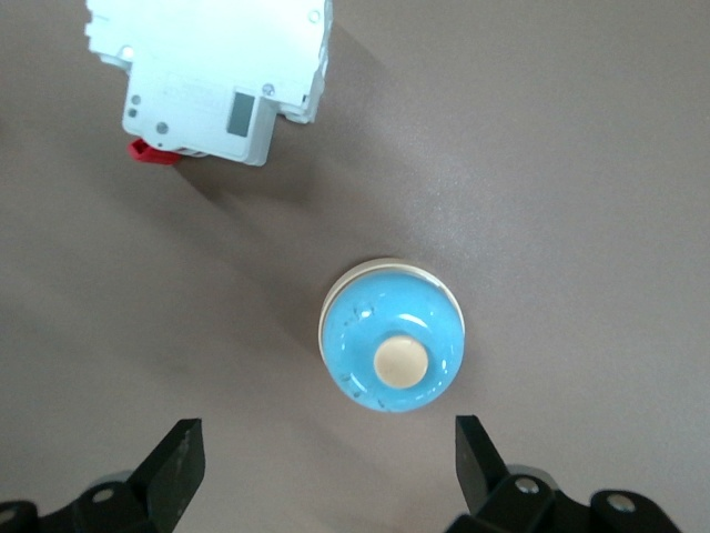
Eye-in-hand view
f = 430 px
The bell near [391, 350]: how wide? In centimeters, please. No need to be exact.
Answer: 6
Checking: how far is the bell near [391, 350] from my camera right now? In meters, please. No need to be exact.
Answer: 0.16
